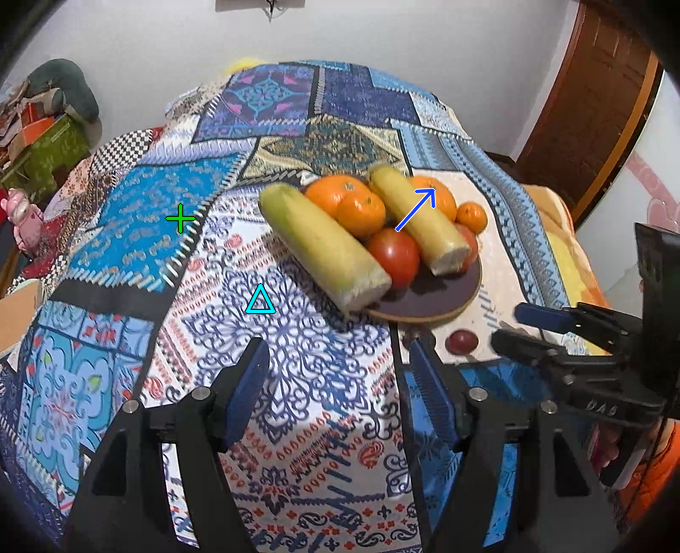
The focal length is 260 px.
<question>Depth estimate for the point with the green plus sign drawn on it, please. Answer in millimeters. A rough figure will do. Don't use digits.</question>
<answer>two hundred twenty-four millimetres</answer>
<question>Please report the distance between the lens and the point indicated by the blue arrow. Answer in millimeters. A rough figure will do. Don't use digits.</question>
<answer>two hundred thirty-three millimetres</answer>
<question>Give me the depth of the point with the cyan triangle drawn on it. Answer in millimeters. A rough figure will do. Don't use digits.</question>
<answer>one hundred eighty-eight millimetres</answer>
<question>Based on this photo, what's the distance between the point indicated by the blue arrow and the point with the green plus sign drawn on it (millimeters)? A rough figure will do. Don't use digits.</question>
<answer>two hundred fifty millimetres</answer>
